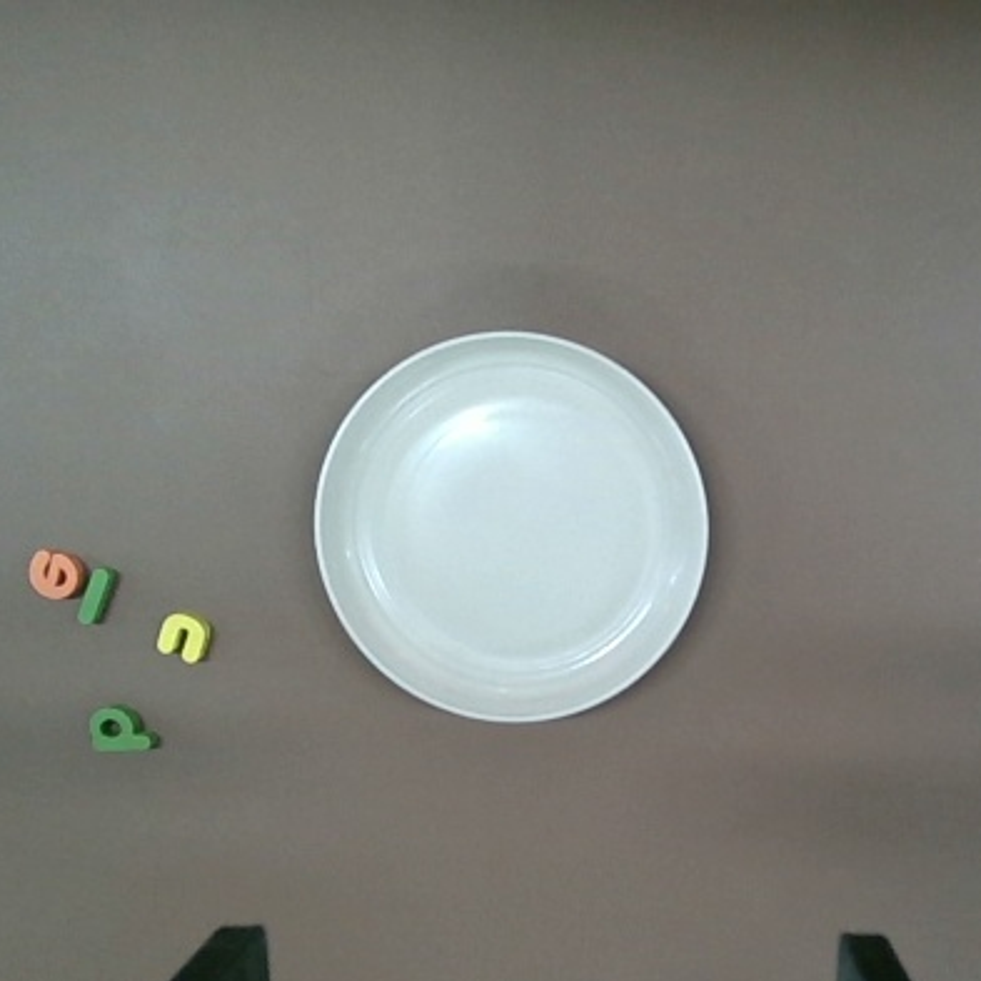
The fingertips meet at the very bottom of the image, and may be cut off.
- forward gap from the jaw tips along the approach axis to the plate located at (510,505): 35.4 centimetres
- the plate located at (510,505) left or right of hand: left
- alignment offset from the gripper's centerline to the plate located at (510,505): left 4.6 centimetres and up 7.0 centimetres
